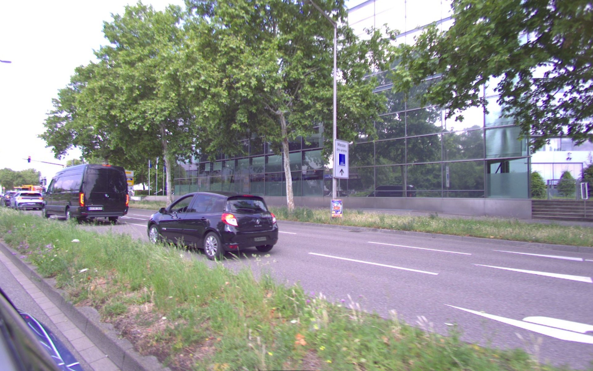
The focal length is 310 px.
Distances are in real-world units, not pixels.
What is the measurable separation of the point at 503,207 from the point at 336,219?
18.4m

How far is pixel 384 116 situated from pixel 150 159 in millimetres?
28906

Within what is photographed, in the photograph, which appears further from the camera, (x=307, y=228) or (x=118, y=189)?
(x=118, y=189)

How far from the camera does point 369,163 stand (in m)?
14.2

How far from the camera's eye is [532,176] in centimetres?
1818

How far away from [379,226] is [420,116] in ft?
57.4

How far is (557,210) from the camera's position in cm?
1726

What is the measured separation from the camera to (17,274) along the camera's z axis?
5.77 meters

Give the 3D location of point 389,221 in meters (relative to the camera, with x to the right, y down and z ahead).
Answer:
(5.15, 1.89, 16.20)

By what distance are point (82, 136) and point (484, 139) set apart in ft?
129

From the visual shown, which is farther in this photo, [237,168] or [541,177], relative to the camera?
[237,168]

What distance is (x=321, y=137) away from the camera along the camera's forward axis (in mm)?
15482

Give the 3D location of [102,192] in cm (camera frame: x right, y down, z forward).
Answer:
(-692, 29, 1124)

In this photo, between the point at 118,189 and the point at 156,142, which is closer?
the point at 118,189

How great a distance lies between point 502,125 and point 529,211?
17.3 feet

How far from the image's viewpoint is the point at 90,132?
3247 centimetres

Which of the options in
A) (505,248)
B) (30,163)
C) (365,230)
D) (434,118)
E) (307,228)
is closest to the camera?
(307,228)

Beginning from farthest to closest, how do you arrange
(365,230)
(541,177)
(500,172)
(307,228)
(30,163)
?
(30,163), (500,172), (541,177), (365,230), (307,228)

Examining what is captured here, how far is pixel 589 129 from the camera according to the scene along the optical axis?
1246cm

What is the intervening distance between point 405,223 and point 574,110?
25.6 ft

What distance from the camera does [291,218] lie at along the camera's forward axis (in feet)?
16.8

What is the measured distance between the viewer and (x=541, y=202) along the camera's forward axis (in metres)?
17.8

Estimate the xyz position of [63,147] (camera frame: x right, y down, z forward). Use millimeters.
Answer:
(-26994, -4241, 36364)
